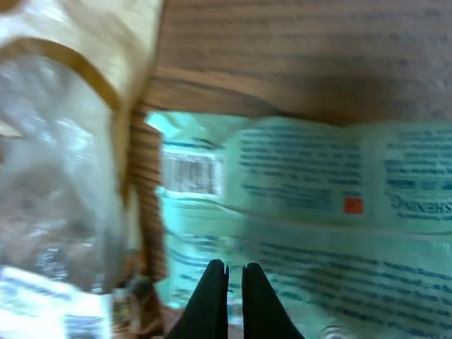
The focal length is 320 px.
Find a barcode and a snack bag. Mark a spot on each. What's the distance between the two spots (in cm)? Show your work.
Barcode: pixel (192, 173), depth: about 13.2 cm
Snack bag: pixel (45, 50), depth: about 10.7 cm
Gap across the image: about 6.3 cm
Depth gap = 13.2 - 10.7 = 2.5 cm
Distance = sqrt(gap across the image^2 + depth gap^2) = sqrt(6.3^2 + 2.5^2) = 6.8 cm
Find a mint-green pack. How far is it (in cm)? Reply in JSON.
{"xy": [378, 212], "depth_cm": 10.9}
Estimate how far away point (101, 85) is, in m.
0.12
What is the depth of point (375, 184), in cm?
10.9
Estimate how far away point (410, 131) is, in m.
0.10
